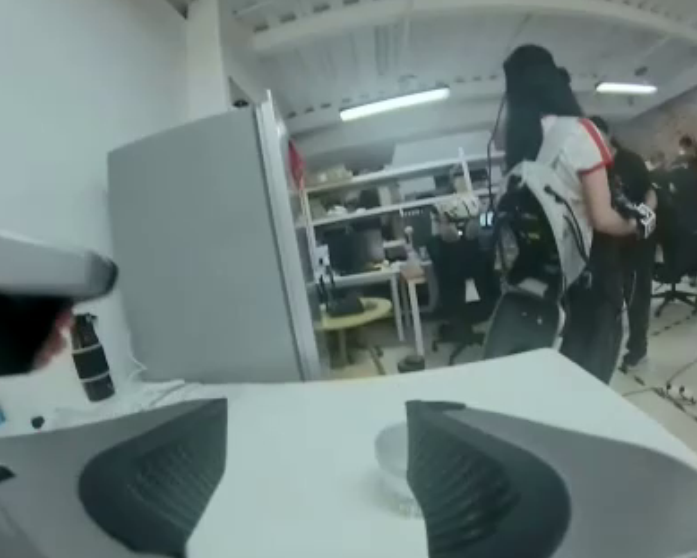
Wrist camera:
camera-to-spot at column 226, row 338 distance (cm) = 68.6
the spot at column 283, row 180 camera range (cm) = 63.3
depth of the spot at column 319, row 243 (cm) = 345.8
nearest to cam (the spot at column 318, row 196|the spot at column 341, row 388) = spot at column 341, row 388
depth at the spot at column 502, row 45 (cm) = 218.6
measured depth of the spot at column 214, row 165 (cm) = 62.7
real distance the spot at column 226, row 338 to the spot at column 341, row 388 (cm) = 34.6
